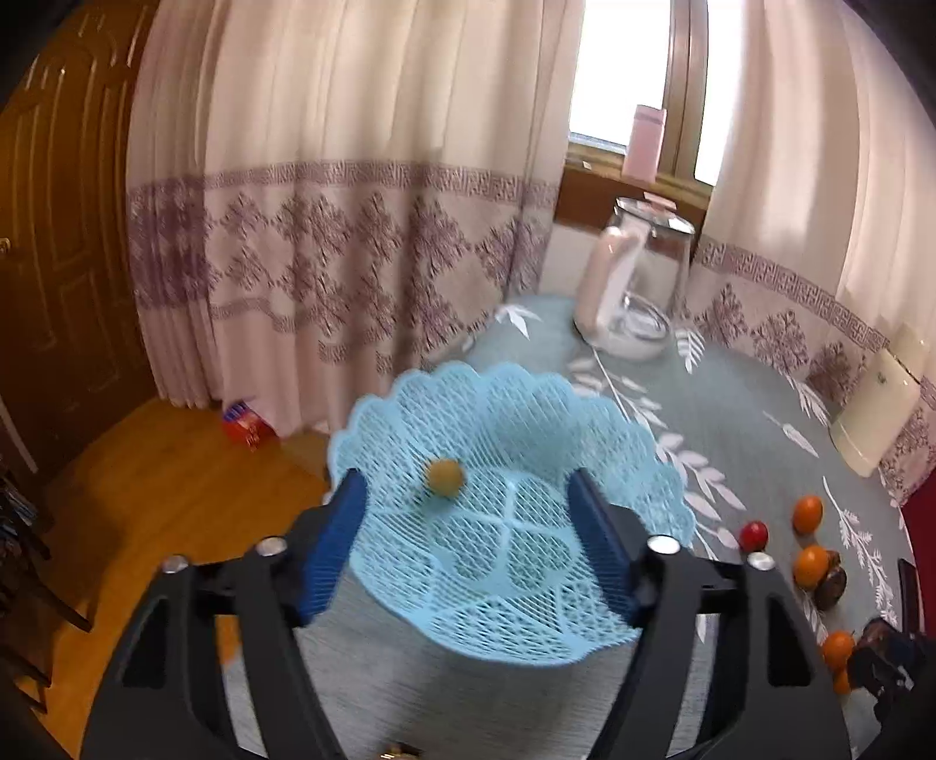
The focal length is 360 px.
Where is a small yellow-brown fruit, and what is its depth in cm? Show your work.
Pixel: (445, 477)
Edge pixels: (426, 478), (465, 478)
Size in the image = 465 - 426 = 39 px
Physical size ≈ 2.6 cm
Depth = focal length * physical size / size in the image = 360 * 2.6 / 39 = 24.0 cm
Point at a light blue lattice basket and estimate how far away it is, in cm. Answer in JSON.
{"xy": [527, 585], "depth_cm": 18.8}
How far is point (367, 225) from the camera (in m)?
0.660
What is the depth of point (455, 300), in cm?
67.9
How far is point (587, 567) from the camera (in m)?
0.199
